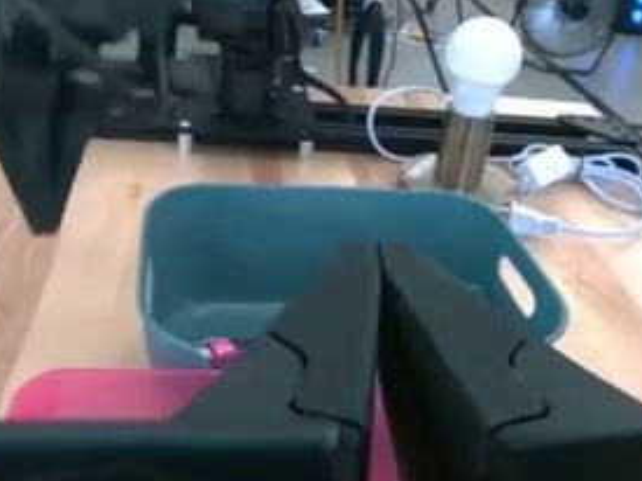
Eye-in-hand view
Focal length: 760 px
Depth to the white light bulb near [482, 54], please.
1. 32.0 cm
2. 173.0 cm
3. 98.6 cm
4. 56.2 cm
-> 4. 56.2 cm
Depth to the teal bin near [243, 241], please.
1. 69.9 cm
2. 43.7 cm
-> 2. 43.7 cm
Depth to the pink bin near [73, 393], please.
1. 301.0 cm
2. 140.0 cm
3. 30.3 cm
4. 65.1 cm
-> 3. 30.3 cm
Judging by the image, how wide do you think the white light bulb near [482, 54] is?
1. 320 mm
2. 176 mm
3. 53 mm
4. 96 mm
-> 3. 53 mm
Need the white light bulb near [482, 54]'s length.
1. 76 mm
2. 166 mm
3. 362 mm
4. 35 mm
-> 1. 76 mm
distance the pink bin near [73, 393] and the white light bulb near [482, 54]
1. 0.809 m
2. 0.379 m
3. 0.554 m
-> 2. 0.379 m
